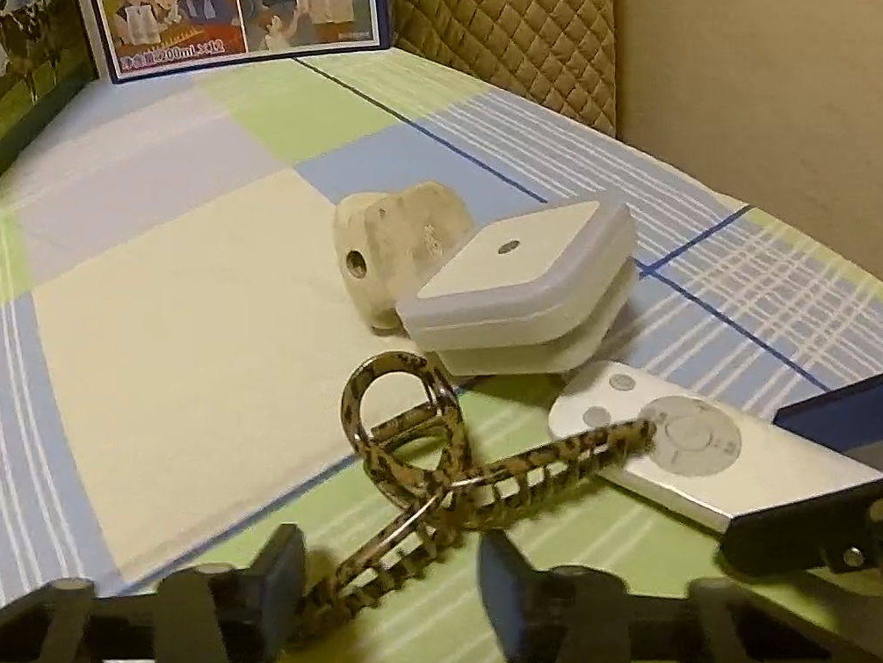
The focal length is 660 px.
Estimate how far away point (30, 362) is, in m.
0.241
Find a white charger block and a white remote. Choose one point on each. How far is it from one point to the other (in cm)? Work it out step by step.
White charger block: pixel (531, 276), depth ≈ 17.2 cm
White remote: pixel (717, 462), depth ≈ 16.4 cm
Difference in the image plane ≈ 7.2 cm
Depth difference = 17.2 − 16.4 = 0.8 cm
Straight-line distance = √(difference in the image plane² + depth difference²) = √(7.2² + 0.8²) = 7.2 cm
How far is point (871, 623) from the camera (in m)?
0.140
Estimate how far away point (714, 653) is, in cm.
7.1
